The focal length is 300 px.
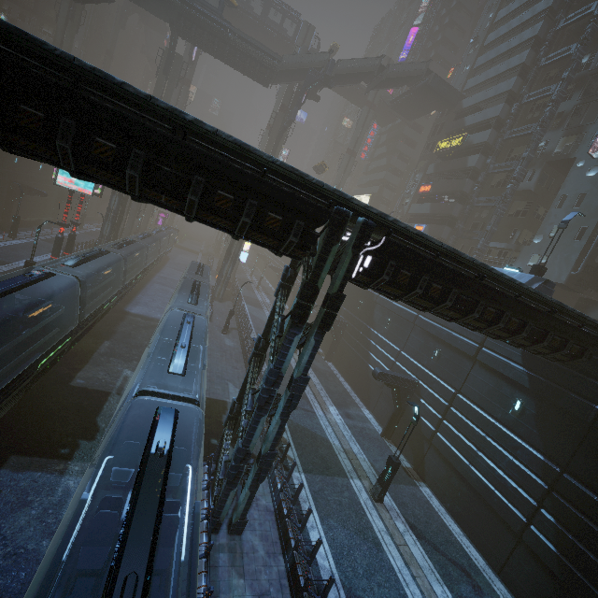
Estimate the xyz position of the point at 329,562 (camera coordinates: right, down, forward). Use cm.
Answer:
(115, 1004, 1137)

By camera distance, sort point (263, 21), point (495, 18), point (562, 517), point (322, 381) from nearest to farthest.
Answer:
point (562, 517), point (322, 381), point (495, 18), point (263, 21)

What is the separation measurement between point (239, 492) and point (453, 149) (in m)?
46.2

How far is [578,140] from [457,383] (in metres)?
28.7

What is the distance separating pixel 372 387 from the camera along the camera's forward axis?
26.0m

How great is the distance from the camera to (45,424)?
1352 centimetres

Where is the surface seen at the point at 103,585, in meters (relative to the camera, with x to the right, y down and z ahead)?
(-3.79, 5.54, 5.79)

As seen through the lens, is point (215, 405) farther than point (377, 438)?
No

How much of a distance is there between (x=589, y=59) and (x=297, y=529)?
48.5 m

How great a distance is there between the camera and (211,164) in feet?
22.7

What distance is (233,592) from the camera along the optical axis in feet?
30.4

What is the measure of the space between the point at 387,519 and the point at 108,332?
73.8 feet

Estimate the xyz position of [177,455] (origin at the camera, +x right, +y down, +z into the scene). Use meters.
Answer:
(-3.30, 4.27, 8.16)

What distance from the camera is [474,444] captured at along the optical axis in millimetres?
16562

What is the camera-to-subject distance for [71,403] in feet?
50.1

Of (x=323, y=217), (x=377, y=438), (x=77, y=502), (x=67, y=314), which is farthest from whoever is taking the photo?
(x=377, y=438)

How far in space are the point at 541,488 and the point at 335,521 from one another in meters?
9.25

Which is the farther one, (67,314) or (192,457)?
(67,314)

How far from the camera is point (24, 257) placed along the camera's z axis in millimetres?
27922

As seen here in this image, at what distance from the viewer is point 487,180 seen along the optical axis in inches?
1471

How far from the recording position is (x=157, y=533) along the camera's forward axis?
5141mm

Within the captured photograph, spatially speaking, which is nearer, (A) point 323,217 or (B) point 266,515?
(A) point 323,217

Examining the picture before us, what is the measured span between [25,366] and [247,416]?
9.23 m
